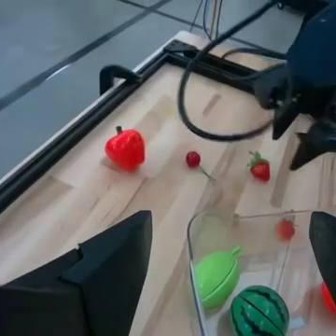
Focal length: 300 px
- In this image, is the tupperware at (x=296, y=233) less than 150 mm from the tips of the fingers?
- No.
